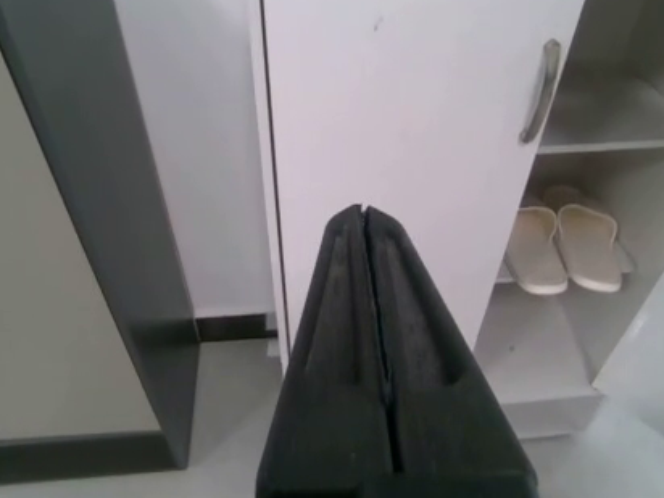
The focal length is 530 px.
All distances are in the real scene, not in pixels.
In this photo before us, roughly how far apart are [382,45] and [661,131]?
0.361m

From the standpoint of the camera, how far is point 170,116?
0.689 meters

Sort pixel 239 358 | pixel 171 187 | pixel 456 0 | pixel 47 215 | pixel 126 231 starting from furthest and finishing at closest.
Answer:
pixel 239 358
pixel 171 187
pixel 126 231
pixel 47 215
pixel 456 0

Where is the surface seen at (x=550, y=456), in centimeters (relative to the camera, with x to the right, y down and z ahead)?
(35.1, 33.5, 84.8)

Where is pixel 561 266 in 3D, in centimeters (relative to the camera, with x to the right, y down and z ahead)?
(28.8, 2.2, 66.5)

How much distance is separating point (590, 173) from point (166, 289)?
2.103ft

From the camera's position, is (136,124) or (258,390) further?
(258,390)

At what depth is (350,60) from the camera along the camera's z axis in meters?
0.396

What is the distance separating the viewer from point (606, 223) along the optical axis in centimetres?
70.5

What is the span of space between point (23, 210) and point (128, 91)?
235 millimetres

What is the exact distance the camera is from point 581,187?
774mm

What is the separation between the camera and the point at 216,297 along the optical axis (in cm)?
92.9

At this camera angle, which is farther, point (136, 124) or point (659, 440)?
point (659, 440)

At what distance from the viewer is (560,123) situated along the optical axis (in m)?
0.582

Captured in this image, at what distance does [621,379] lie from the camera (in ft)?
2.401

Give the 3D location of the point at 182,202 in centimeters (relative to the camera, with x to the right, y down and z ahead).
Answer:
(-22.4, -7.0, 78.2)

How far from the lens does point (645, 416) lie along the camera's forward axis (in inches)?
28.67

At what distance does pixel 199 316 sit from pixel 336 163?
588mm

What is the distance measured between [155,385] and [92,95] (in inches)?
14.68

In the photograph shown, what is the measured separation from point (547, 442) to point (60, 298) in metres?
0.762

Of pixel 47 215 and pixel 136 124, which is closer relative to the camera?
pixel 47 215

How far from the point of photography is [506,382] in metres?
0.784

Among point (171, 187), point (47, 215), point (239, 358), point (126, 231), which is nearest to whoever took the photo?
point (47, 215)
